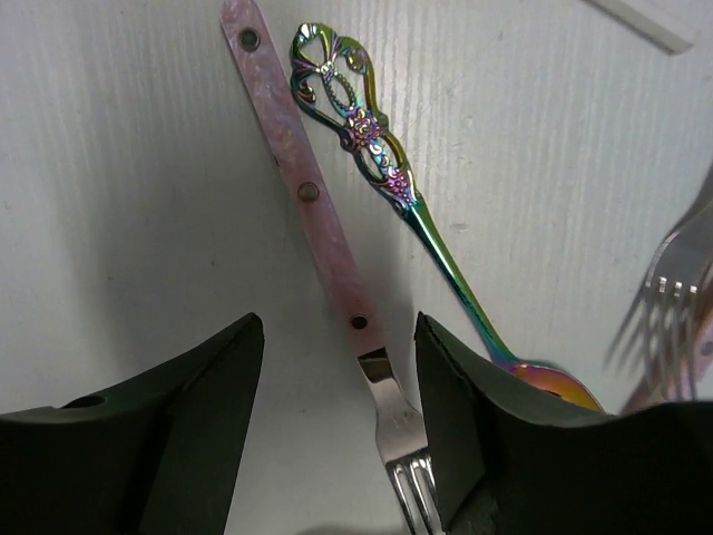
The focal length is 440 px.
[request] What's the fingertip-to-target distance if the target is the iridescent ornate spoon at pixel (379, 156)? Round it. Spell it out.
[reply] two inches
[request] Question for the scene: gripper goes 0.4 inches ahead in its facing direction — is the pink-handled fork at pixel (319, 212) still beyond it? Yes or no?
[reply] yes
